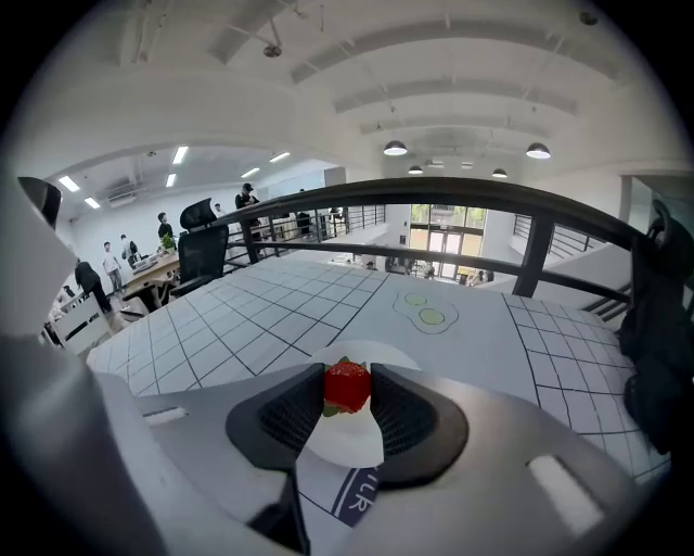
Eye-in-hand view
Guess how far the point at (376,276) is from the lens. Give it in cm.
=> about 43.8 centimeters
How far into the scene is the point at (240,335), counting from the camera (cm)?
=> about 25.8 centimeters
Which has the larger distance to the camera, the point at (313,245) or the point at (382,281)?
=> the point at (313,245)
Camera distance of the point at (412,412) (cm)?
=> about 6.3 centimeters
Report the depth value at the point at (484,387). Give it in cm.
=> about 13.9 centimeters
Could you estimate how far the point at (338,158) is from the camera (cm)?
=> about 373.2 centimeters
